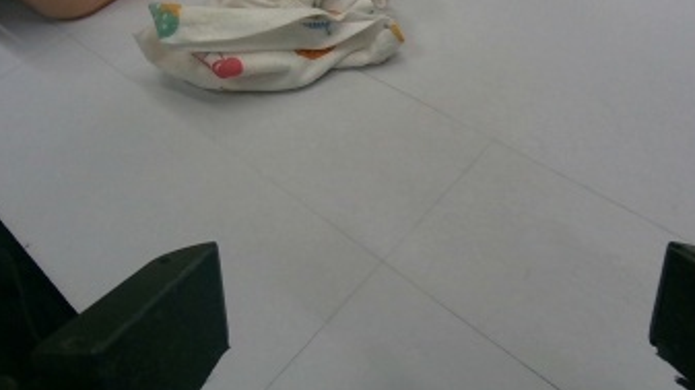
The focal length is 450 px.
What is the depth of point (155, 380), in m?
0.071
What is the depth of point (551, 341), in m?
0.184
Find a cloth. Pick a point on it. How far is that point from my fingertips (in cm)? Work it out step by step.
Where the fingertips would meet: at (430, 256), depth ≈ 11.2 cm
Cloth: at (269, 34), depth ≈ 25.5 cm
Ahead = object depth − fingertip depth = 25.5 − 11.2 = 14.3 cm
Right of the fingertips ≈ -8.1 cm
Down from the fingertips ≈ -11.9 cm
Total distance = √(ahead² + right² + down²) = √(14.3² + (-8.1)² + (-11.9)²) = 20.3 cm
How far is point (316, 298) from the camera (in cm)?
20.4
